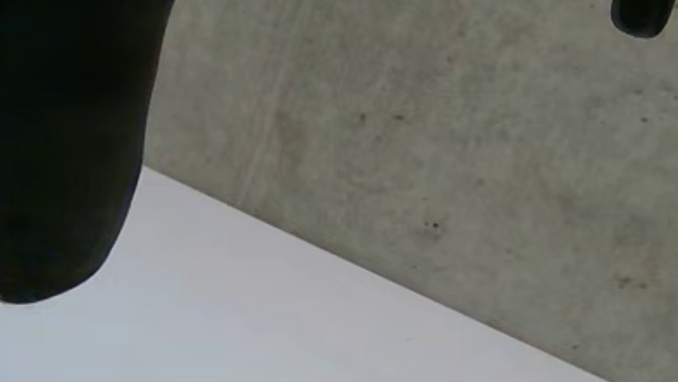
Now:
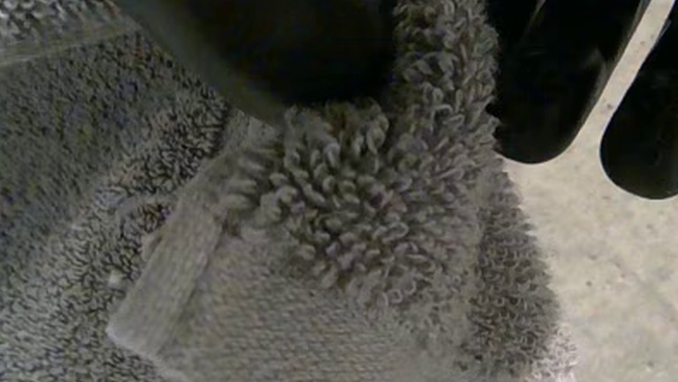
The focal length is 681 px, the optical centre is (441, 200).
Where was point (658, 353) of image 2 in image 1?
out of view
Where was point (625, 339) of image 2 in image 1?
out of view
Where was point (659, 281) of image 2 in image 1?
out of view
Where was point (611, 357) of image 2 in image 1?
out of view
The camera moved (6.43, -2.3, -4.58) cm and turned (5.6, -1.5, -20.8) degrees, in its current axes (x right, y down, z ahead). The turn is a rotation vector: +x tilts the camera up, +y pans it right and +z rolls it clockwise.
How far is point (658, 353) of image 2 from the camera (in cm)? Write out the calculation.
Match in image 1: out of view, so can't triangulate
Depth ~ 66.7 cm
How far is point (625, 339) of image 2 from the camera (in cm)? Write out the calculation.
Match in image 1: out of view, so can't triangulate
Depth ~ 67.5 cm
